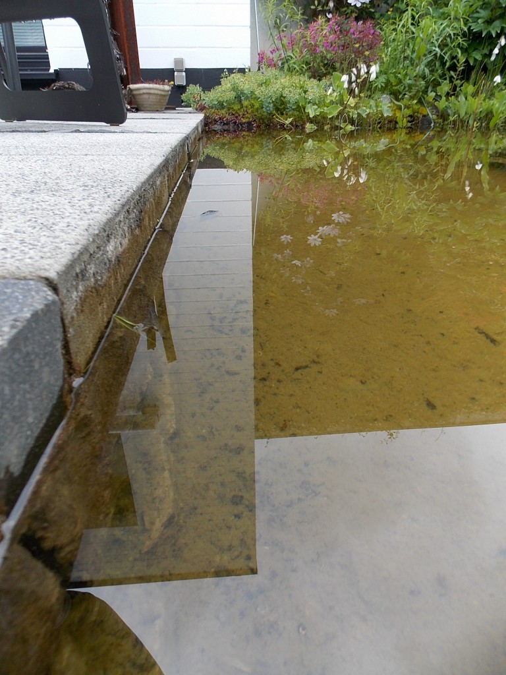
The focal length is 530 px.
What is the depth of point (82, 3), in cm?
196.8
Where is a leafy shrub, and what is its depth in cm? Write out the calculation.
Location: (262, 97)
Endpoints: (188, 101), (325, 94)
Apparent size = sqrt((325 - 188)^2 + (101 - 94)^2) = 137 px
Real size ≈ 90.2 cm
Distance from the camera = focal length * real size / apparent size = 530 * 90.2 / 137 = 348.9 cm
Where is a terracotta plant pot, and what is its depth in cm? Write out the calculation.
Location: (149, 95)
Endpoints: (131, 95), (168, 96)
Apparent size = sqrt((168 - 131)^2 + (96 - 95)^2) = 37 px
Real size ≈ 26.2 cm
Distance from the camera = focal length * real size / apparent size = 530 * 26.2 / 37 = 375.3 cm
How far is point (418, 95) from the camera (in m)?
3.559
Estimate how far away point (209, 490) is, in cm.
109.6
